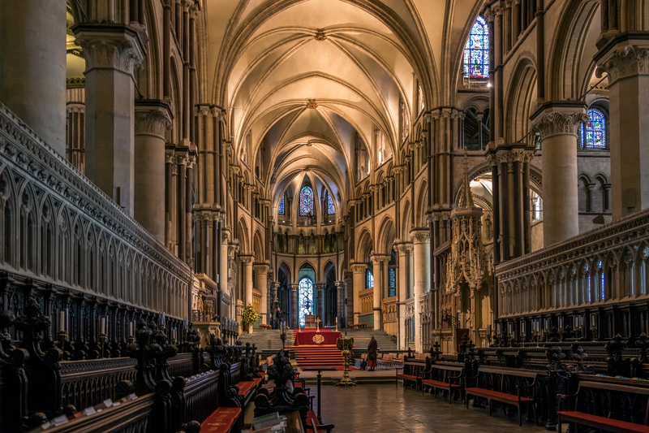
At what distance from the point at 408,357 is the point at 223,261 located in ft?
47.3

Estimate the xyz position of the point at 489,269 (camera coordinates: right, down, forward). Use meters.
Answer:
(4.95, 1.58, 20.33)

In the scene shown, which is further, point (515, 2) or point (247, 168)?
point (247, 168)

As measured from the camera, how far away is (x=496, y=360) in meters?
12.6

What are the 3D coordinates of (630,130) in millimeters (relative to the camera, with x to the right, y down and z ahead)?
(5383, -1512, 11906)

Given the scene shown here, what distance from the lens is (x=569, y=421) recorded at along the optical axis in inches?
274

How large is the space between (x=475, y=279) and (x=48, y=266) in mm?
14905

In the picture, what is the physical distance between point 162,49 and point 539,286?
10.5m

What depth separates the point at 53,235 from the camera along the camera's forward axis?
8.20 meters

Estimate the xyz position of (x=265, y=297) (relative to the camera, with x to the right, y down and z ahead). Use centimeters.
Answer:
(-412, 568, 4741)

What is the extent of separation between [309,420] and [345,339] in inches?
547

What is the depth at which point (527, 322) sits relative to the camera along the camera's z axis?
16.6 metres

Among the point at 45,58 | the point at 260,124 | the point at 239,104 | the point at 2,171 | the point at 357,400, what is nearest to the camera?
the point at 2,171

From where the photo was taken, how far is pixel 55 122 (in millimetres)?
7930

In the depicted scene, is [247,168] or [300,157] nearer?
[247,168]

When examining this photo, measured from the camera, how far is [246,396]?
27.1 feet

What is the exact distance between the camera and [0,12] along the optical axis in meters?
7.92

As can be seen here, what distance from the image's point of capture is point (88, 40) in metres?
11.4

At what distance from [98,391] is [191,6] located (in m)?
17.7

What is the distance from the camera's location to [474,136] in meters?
33.7

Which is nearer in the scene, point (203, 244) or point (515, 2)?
point (515, 2)

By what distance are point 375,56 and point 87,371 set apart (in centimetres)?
2998

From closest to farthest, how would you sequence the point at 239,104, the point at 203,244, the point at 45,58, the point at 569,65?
1. the point at 45,58
2. the point at 569,65
3. the point at 203,244
4. the point at 239,104
